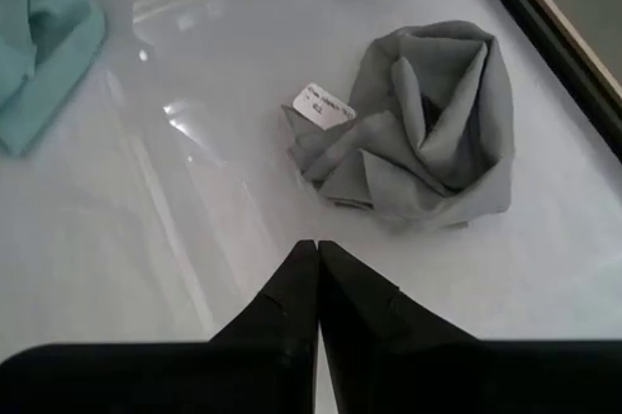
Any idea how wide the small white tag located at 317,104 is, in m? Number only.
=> 0.046
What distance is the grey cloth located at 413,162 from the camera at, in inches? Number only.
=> 11.7
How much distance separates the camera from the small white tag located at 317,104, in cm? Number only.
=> 35.8
